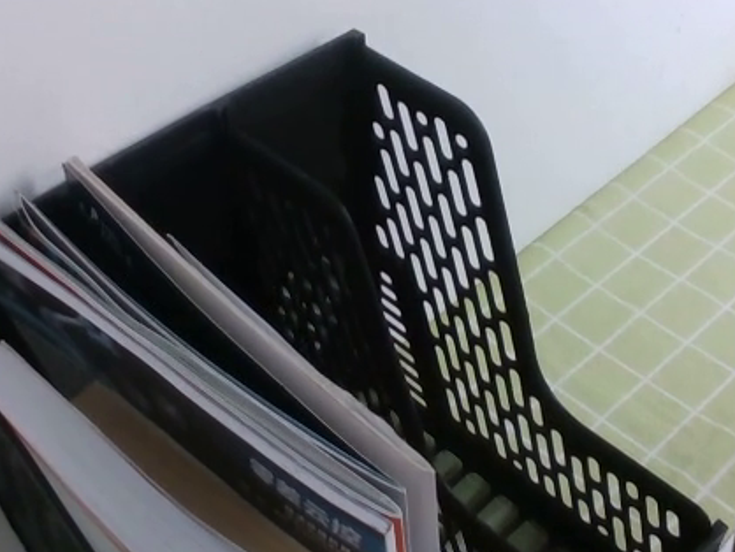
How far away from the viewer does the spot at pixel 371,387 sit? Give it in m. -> 0.520m
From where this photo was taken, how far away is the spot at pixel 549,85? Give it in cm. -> 70.0cm
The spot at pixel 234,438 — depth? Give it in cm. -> 34.0cm
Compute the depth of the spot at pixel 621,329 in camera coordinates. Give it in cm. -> 72.6cm
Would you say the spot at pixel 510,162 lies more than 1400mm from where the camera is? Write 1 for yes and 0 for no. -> 0
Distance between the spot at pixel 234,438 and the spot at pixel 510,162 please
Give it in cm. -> 42.4cm
